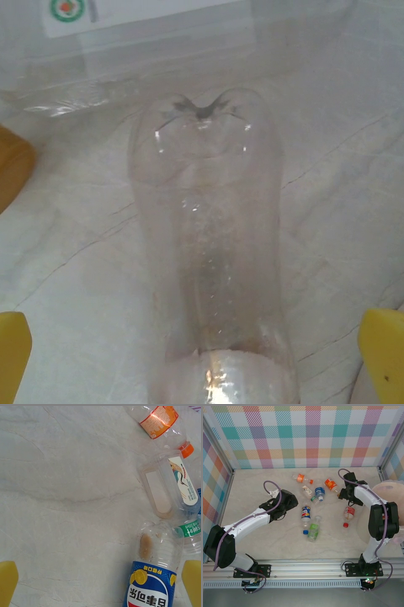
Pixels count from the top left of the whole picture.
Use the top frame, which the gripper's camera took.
**How far off is the table near (x=360, y=169) from the point at (x=263, y=344)?**
10.2 centimetres.

**What depth does the camera see the point at (x=263, y=344) at?**
16.9 centimetres.

**Quick one: how much further out is the table near (x=360, y=169) than the point at (x=1, y=158)?**
5.2 centimetres.

**What's the distance from my viewpoint to the point at (x=178, y=16)?**
11.1 centimetres.

**Estimate depth: the point at (x=102, y=77).**
12.5 centimetres.

**Would the point at (x=319, y=344) be more than 12 centimetres from the camera in this shot? (yes/no)**
Yes.

**The point at (x=340, y=294) is how far from the camera?**
17.5 centimetres.

